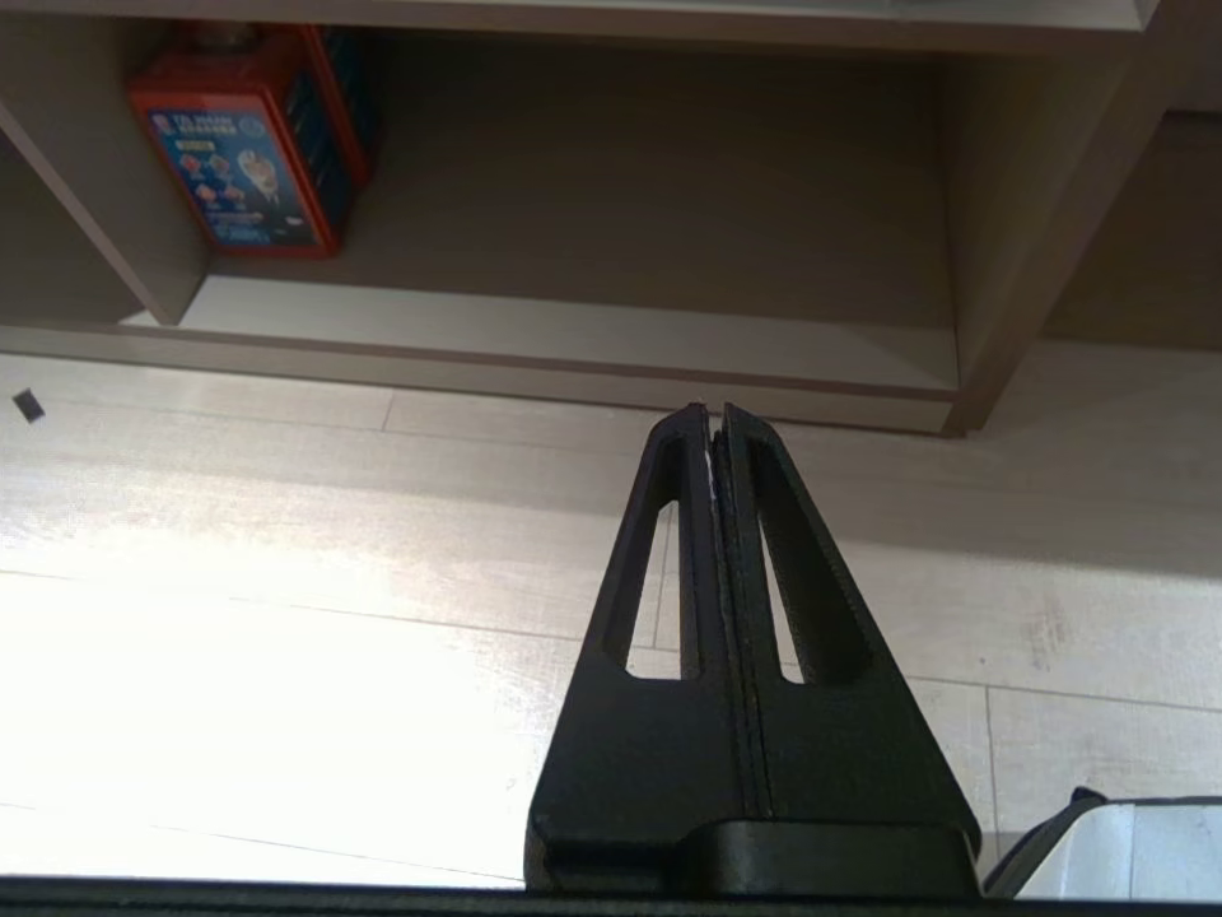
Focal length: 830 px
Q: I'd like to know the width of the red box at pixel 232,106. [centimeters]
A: 16.0
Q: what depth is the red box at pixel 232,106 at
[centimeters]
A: 73.2
